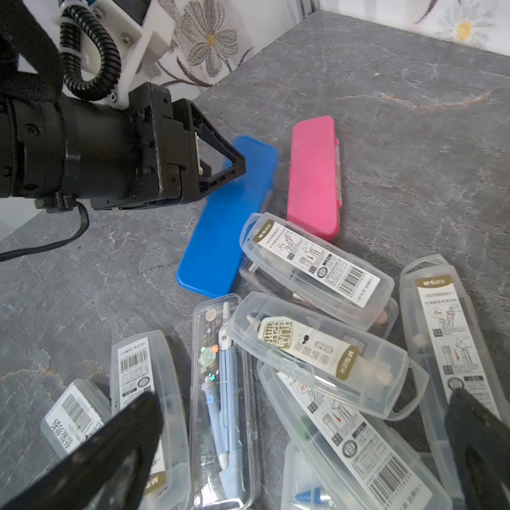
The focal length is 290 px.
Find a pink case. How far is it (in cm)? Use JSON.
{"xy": [315, 202], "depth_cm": 28.2}
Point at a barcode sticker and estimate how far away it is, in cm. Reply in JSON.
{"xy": [383, 475], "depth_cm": 14.3}
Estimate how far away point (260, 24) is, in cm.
54.8
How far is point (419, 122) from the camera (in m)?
0.329
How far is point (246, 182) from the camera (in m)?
0.281
